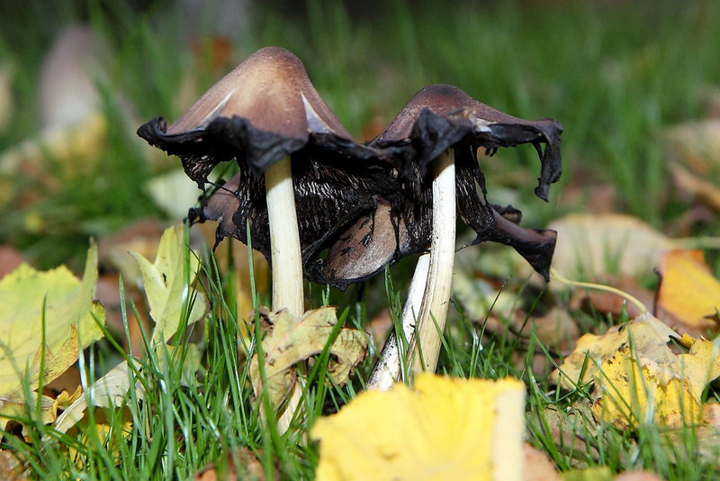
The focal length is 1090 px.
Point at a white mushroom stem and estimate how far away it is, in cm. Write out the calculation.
Pixel: (283, 257)
Edges: (281, 162), (286, 430)
Size in pixels = sqrt((286 - 281)**2 + (430 - 162)**2) = 268 px
Actual size ~ 8.1 cm
Depth = focal length * actual size / size in pixels = 1090 * 8.1 / 268 = 32.9 cm
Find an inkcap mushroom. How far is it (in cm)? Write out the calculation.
Pixel: (445, 193)
Edges: (386, 387), (481, 104)
Size in pixels = sqrt((481 - 386)**2 + (387 - 104)**2) = 299 px
Actual size ~ 9.1 cm
Depth = focal length * actual size / size in pixels = 1090 * 9.1 / 299 = 33.2 cm
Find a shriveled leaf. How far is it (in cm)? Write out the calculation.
Pixel: (609, 345)
Edges: (550, 375), (668, 327)
Size in pixels = sqrt((668 - 550)**2 + (375 - 327)**2) = 127 px
Actual size ~ 4.2 cm
Depth = focal length * actual size / size in pixels = 1090 * 4.2 / 127 = 36.0 cm
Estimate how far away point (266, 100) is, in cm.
30.6
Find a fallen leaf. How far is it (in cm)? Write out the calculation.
Pixel: (607, 246)
Edges: (556, 245), (672, 247)
Size in pixels = sqrt((672 - 556)**2 + (247 - 245)**2) = 116 px
Actual size ~ 5.3 cm
Depth = focal length * actual size / size in pixels = 1090 * 5.3 / 116 = 49.8 cm
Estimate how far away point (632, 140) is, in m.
0.611
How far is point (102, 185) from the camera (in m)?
0.600
